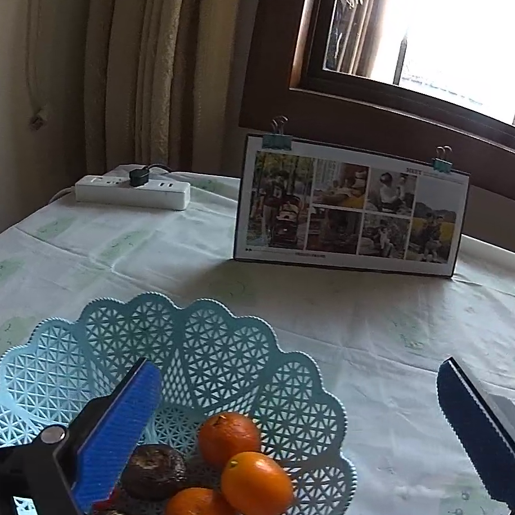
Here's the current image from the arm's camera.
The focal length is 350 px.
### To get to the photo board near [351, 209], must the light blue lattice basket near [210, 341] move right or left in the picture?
right

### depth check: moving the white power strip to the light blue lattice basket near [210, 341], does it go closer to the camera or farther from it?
closer

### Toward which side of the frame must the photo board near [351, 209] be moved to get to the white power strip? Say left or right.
left

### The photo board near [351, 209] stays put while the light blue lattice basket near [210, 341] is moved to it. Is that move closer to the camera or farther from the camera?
farther

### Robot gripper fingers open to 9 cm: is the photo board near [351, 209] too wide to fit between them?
yes

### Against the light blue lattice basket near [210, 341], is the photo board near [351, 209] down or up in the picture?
up

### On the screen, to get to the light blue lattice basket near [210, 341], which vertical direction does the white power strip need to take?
down

